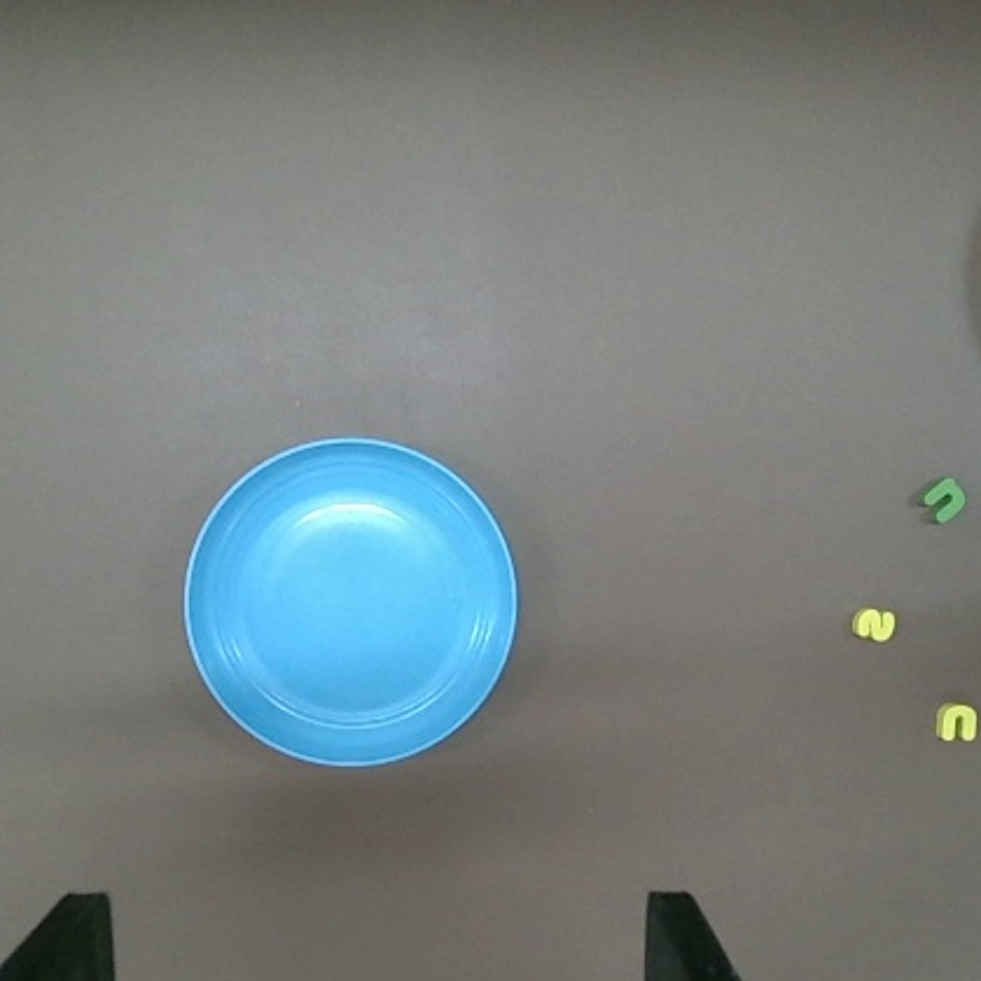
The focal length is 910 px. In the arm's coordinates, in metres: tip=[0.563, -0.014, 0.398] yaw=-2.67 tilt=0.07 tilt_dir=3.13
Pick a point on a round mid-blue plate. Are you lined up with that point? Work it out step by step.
Round mid-blue plate: pixel (351, 571)
Where the gripper would land: (382, 594)
Offset right in the picture ~ -0.019 m
Offset up in the picture ~ 0.015 m
Picture right, in the arm's axes = (cos(yaw), sin(yaw)) = (cos(-2.67), sin(-2.67)) = (-0.891, -0.454)
Picture up, in the arm's axes = (-sin(yaw), cos(yaw)) = (0.454, -0.891)
Move = offset right * picture right + offset up * picture up = -0.019 * (-0.891, -0.454) + 0.015 * (0.454, -0.891) = (0.024, -0.005) m
Goal = tip + move = (0.563, -0.014) + (0.024, -0.005) = (0.587, -0.019) m
Distance to move = sqrt(0.024**2 + (-0.005)**2) = 0.025 m
Lined up (within 0.02 m)? 0.025 >= 0.02, so no
